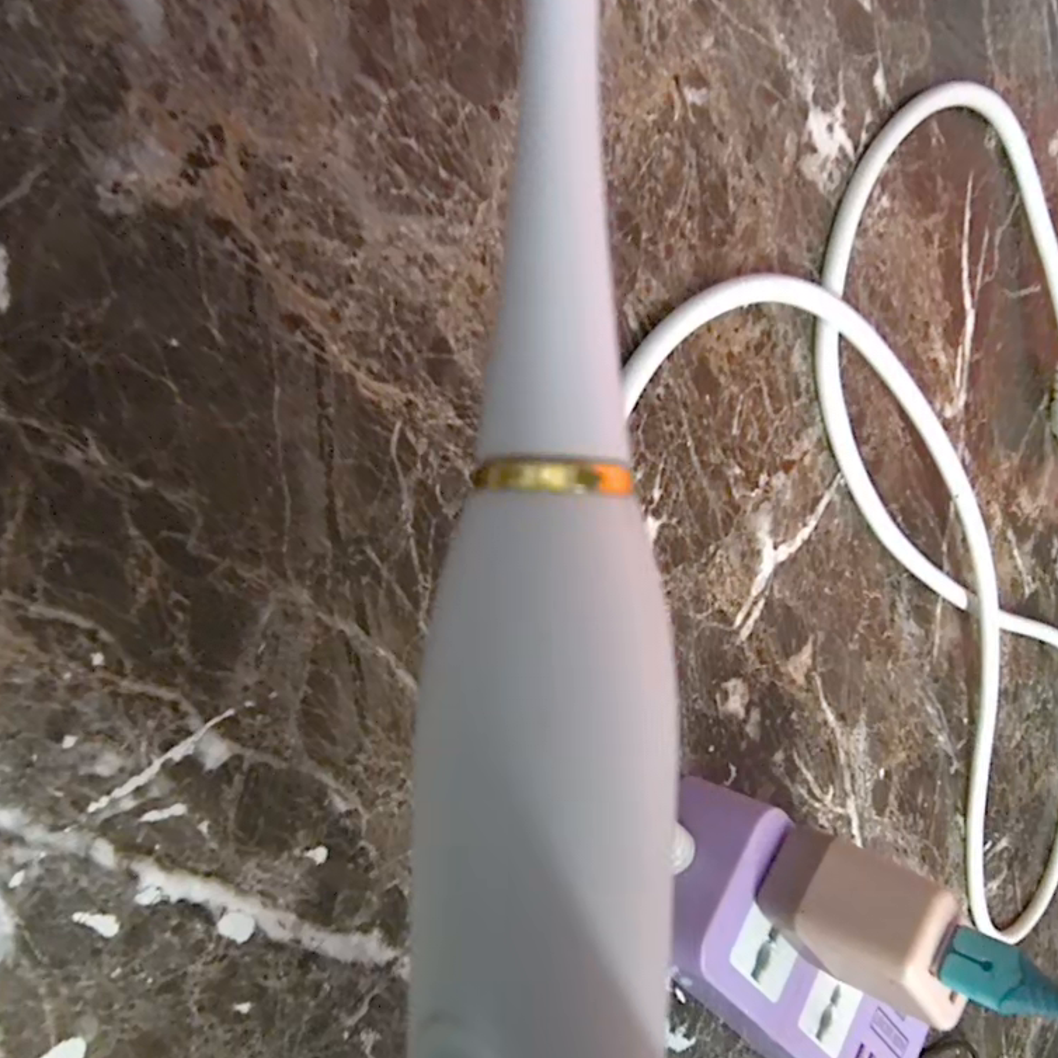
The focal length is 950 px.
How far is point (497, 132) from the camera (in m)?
0.205
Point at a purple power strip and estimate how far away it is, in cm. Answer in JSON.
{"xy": [846, 1044], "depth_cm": 31.0}
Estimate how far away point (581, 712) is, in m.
0.073
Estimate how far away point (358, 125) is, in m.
0.184
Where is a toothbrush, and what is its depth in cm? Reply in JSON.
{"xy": [546, 751], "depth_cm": 7.3}
